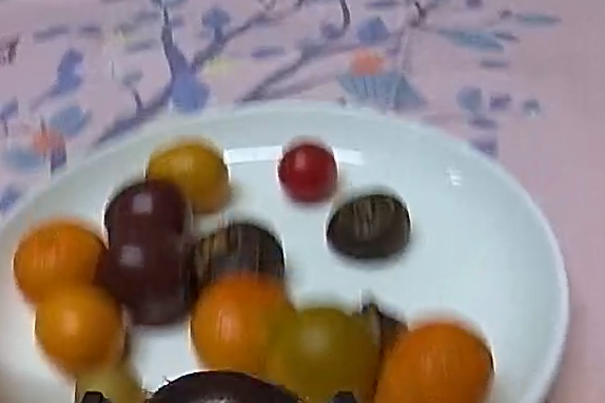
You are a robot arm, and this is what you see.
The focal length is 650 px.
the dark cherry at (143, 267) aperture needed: 3.6 cm
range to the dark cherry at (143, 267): 25.9 cm
